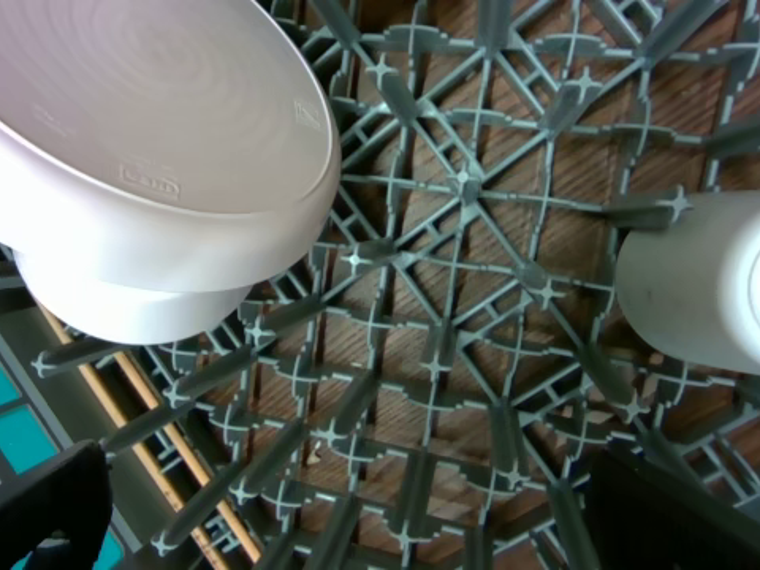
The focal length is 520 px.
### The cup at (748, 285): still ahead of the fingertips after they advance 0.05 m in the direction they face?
yes

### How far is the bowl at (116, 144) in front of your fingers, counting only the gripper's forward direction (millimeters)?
about 82 mm

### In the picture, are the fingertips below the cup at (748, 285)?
yes

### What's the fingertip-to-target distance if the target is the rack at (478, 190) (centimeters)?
about 20.2 cm

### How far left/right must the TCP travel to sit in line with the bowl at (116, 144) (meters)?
left: 0.068 m

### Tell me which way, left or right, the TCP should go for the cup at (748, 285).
right

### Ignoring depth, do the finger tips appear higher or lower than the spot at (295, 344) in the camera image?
lower

